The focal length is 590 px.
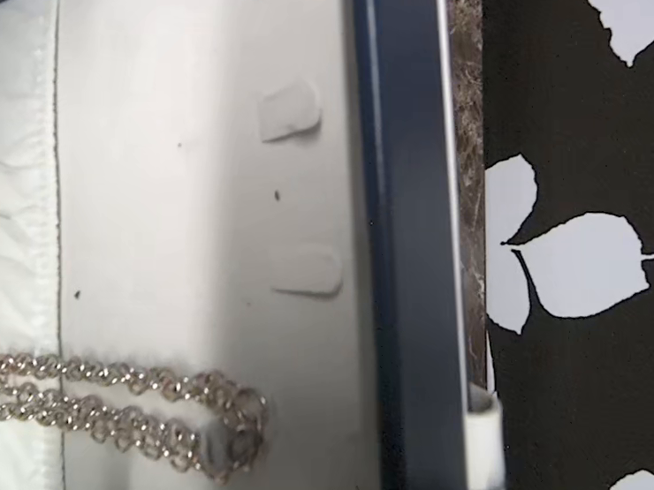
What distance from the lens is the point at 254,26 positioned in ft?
0.339

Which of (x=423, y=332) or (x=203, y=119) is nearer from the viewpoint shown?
(x=423, y=332)

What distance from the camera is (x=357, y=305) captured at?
0.097m

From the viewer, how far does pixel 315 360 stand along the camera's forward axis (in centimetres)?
10.4

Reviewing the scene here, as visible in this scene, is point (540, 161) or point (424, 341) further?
point (540, 161)

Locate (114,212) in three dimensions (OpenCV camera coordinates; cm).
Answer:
(-5.1, -0.7, 13.6)

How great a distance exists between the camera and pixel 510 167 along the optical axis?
52.9cm

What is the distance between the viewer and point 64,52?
141 mm

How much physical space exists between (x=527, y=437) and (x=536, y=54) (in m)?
0.295

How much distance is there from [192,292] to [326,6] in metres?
0.060

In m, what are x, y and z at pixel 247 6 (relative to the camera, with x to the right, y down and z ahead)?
(-0.015, -0.041, 0.104)

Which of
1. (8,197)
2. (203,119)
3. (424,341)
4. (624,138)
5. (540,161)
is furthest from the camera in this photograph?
(540,161)

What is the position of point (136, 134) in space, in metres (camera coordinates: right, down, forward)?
(-0.043, -0.023, 0.127)

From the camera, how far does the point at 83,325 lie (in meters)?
0.149

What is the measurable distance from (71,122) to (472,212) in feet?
1.302

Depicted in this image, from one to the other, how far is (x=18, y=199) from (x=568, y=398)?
17.75 inches

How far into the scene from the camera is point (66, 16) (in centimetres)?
14.0

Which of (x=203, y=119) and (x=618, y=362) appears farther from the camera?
(x=618, y=362)

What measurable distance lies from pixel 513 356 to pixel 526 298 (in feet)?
0.154

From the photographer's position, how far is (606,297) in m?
0.476

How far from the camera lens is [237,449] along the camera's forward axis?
0.383ft

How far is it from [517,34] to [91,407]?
19.02 inches

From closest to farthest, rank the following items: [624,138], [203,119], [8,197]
[203,119] < [8,197] < [624,138]
